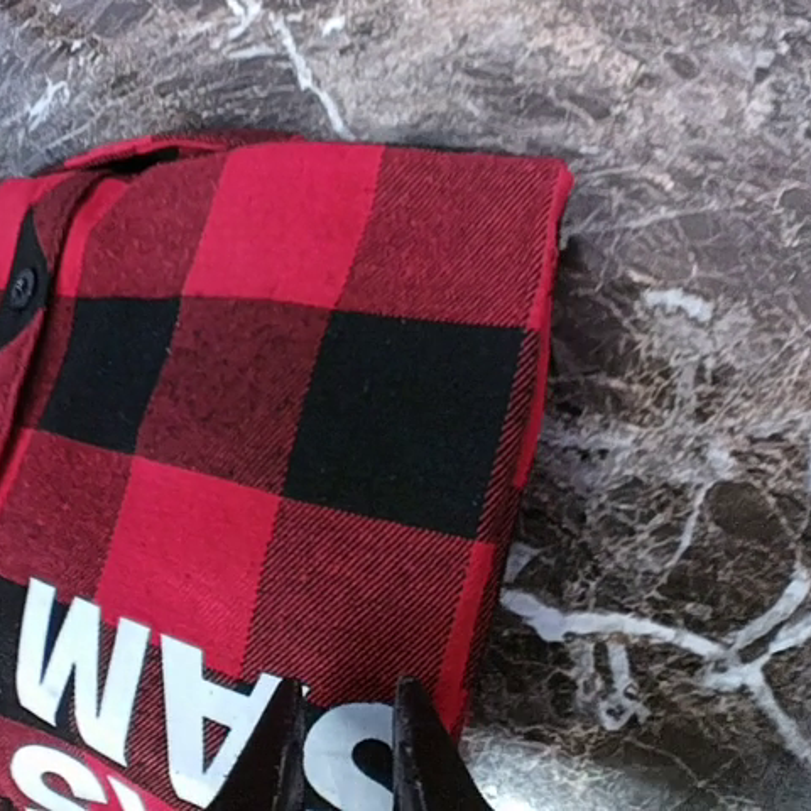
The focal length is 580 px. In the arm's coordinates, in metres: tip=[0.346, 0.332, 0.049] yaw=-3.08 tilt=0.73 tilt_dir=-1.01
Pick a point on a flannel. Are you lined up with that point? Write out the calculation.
Flannel: pixel (183, 406)
Spot straight below the gripper: (348, 699)
Offset right in the picture ~ -0.040 m
Offset up in the picture ~ 0.057 m
Picture right, in the arm's axes = (cos(yaw), sin(yaw)) = (cos(-3.08), sin(-3.08)) = (-0.998, -0.062)
Picture up, in the arm's axes = (-sin(yaw), cos(yaw)) = (0.062, -0.998)
Move = offset right * picture right + offset up * picture up = -0.040 * (-0.998, -0.062) + 0.057 * (0.062, -0.998) = (0.043, -0.054) m
Goal = tip + move = (0.346, 0.332) + (0.043, -0.054) = (0.389, 0.278) m
Distance to move = sqrt(0.043**2 + (-0.054)**2) = 0.069 m
Lined up (within 0.02 m)? 0.069 >= 0.02, so no
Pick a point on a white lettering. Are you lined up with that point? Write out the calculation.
White lettering: pixel (75, 658)
Spot straight below the gripper: (348, 699)
Offset right in the picture ~ -0.067 m
Offset up in the picture ~ -0.002 m
Picture right, in the arm's axes = (cos(yaw), sin(yaw)) = (cos(-3.08), sin(-3.08)) = (-0.998, -0.062)
Picture up, in the arm's axes = (-sin(yaw), cos(yaw)) = (0.062, -0.998)
Move = offset right * picture right + offset up * picture up = -0.067 * (-0.998, -0.062) + (-0.002) * (0.062, -0.998) = (0.067, 0.006) m
Goal = tip + move = (0.346, 0.332) + (0.067, 0.006) = (0.413, 0.338) m
Distance to move = sqrt(0.067**2 + 0.006**2) = 0.067 m
Lined up (within 0.02 m)? 0.067 >= 0.02, so no
